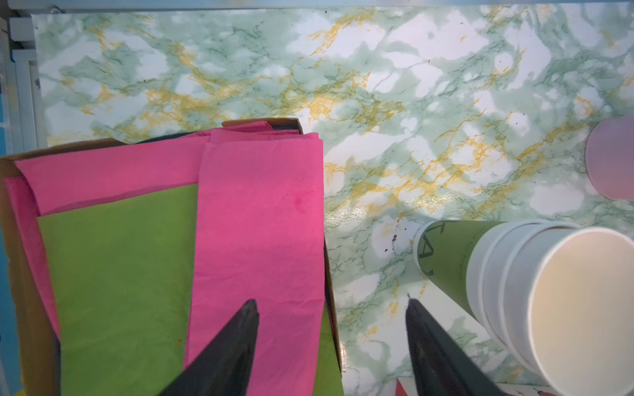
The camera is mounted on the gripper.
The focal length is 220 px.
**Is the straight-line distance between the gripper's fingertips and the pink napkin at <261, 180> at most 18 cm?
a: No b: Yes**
b

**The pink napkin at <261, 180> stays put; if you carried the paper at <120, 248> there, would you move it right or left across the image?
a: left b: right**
b

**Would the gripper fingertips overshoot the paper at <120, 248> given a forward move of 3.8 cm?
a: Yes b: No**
b

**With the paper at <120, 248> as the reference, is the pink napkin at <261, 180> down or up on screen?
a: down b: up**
b

